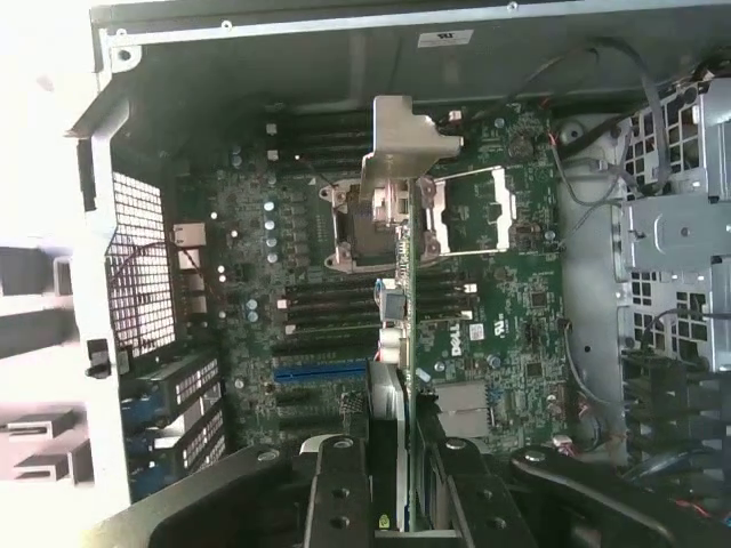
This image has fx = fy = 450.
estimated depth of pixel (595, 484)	89 mm
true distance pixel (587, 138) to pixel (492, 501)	379 mm
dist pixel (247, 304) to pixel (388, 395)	234 mm
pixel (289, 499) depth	97 mm
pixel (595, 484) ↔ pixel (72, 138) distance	264 mm
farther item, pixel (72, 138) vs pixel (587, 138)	pixel (587, 138)
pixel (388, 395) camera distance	147 mm
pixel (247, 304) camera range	358 mm
